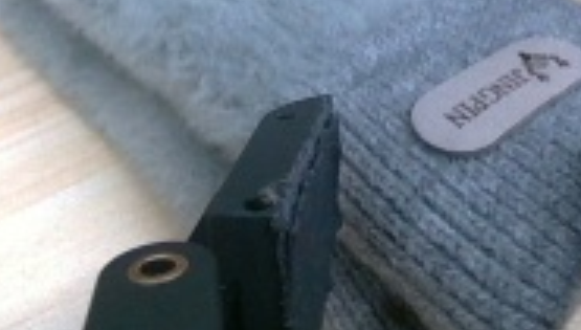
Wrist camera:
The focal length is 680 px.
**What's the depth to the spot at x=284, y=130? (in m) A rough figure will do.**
approximately 0.09 metres

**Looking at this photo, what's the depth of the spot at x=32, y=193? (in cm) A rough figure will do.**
approximately 18 centimetres

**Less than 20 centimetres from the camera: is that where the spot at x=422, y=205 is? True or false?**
true

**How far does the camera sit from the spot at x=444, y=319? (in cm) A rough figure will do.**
approximately 9 centimetres

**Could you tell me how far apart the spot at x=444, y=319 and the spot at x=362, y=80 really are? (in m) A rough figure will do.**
approximately 0.04 metres

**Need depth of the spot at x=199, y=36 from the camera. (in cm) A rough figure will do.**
approximately 14 centimetres

